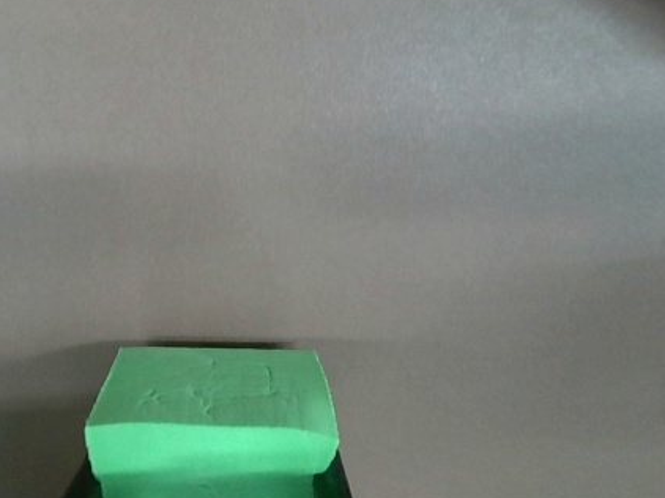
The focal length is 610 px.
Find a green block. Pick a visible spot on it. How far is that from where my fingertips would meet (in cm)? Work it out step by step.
Where the fingertips would meet: pixel (212, 478), depth ≈ 16.4 cm
Green block: pixel (211, 438), depth ≈ 13.5 cm
Ahead = object depth - fingertip depth = 13.5 - 16.4 = -2.9 cm
Right of the fingertips ≈ 0.2 cm
Down from the fingertips ≈ -1.9 cm
Total distance = sqrt(ahead^2 + right^2 + down^2) = sqrt((-2.9)^2 + 0.2^2 + (-1.9)^2) = 3.5 cm
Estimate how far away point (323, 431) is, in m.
0.138
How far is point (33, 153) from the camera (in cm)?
19.4
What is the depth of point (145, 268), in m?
0.203
